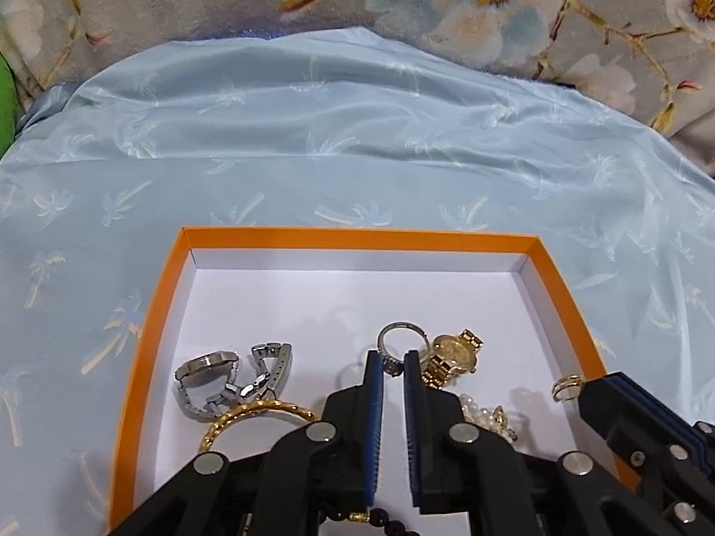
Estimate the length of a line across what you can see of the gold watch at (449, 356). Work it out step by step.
Physical size: about 2.1 cm
Edges: (439, 336), (459, 375)
Apparent size = sqrt((459 - 439)^2 + (375 - 336)^2) = 44 px
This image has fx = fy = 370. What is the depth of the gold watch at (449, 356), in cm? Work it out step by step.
Depth = focal length * physical size / apparent size = 370 * 2.1 / 44 = 17.7 cm
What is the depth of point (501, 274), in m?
0.227
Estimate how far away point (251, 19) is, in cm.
31.4
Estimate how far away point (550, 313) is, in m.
0.195
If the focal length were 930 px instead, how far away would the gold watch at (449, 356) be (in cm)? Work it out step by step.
Depth = focal length * physical size / apparent size = 930 * 2.1 / 44 = 44.4 cm
